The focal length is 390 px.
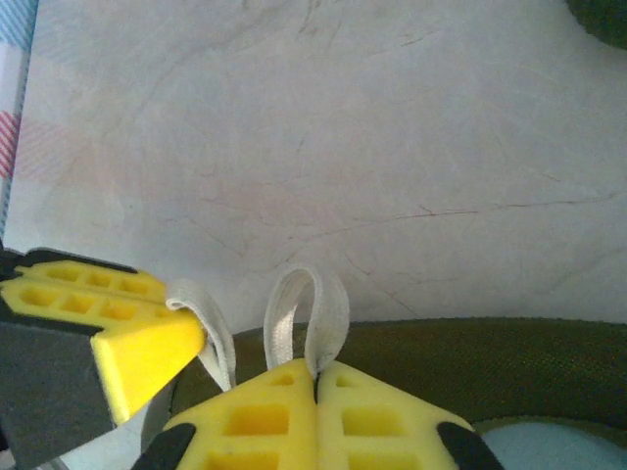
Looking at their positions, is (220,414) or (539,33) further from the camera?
(539,33)

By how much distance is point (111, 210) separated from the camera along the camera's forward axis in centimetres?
32.4

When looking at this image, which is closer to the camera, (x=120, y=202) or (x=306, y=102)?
(x=306, y=102)

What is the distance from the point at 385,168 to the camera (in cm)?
17.7

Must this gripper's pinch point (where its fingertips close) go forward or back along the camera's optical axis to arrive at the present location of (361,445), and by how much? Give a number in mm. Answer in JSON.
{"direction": "back", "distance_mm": 34}

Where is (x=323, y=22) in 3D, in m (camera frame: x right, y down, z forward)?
(0.008, -0.115, 0.205)

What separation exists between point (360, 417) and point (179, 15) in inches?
12.31

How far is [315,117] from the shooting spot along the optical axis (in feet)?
0.67

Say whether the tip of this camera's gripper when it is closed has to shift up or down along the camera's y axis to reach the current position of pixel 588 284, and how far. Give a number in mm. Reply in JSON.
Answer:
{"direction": "up", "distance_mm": 19}

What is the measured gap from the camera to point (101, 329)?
0.383ft

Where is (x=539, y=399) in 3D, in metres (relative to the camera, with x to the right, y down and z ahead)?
(0.065, 0.046, 0.107)

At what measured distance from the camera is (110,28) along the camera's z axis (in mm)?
354

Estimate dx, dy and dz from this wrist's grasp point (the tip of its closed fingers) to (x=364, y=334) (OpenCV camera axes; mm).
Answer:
(18, -1, 41)

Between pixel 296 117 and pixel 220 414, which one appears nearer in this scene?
pixel 220 414

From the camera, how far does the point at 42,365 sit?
0.11 meters

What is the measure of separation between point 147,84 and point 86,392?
261 millimetres

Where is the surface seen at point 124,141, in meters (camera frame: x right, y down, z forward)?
(-0.154, -0.079, 0.320)

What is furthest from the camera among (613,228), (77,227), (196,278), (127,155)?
(77,227)

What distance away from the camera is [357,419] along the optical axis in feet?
0.23

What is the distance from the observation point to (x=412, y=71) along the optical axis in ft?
0.57

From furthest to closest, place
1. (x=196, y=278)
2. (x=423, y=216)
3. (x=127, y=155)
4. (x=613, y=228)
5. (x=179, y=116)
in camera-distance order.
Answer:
(x=127, y=155) → (x=179, y=116) → (x=196, y=278) → (x=423, y=216) → (x=613, y=228)

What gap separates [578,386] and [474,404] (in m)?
0.03

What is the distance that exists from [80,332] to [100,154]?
280mm

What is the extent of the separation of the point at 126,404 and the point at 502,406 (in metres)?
0.12

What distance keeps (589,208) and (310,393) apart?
118 mm

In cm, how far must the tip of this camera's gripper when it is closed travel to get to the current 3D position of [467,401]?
5.4

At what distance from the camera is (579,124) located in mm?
134
